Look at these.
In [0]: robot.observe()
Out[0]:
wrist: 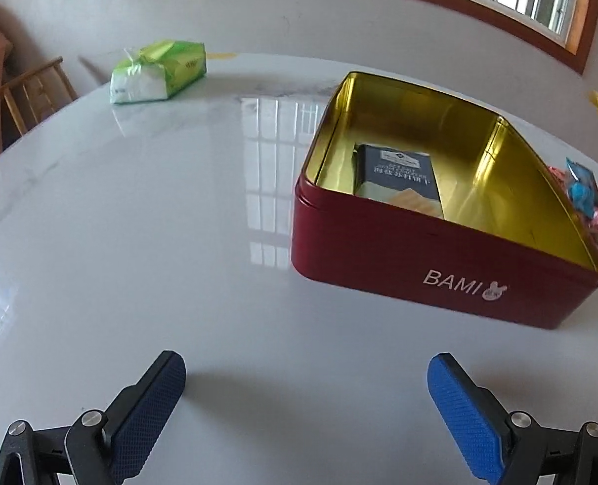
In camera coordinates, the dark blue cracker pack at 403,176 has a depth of 18.9 cm.
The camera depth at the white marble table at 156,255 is 15.5 cm.
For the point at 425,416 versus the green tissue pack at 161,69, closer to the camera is the point at 425,416.
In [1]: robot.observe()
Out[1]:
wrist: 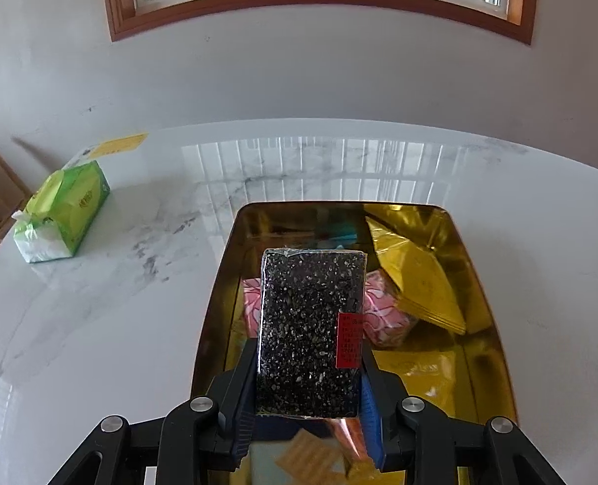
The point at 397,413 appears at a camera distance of 6.7 cm.
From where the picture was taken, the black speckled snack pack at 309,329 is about 9.2 cm away.
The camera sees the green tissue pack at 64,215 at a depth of 27.6 cm.
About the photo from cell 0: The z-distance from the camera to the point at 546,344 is 12.6 cm.
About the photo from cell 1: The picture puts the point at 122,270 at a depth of 26.9 cm.
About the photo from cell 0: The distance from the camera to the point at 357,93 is 28.8 cm.
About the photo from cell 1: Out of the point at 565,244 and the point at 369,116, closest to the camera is the point at 565,244.
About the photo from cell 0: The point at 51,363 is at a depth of 10.2 cm.
